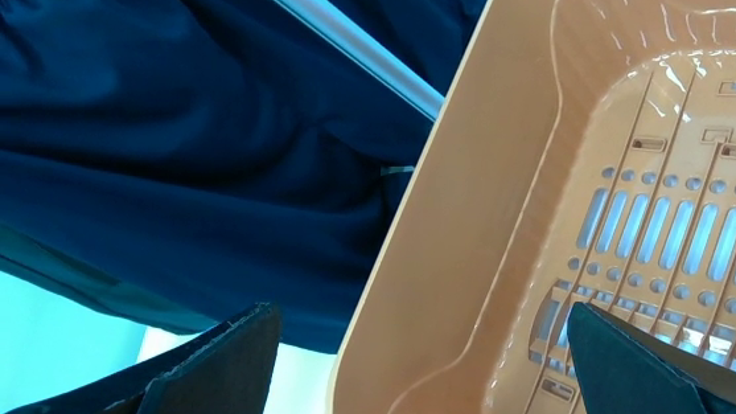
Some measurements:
the basket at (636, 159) forward distance from tips along the gripper's pointing direction (mm): 221
the basket horizontal side vs hand: right
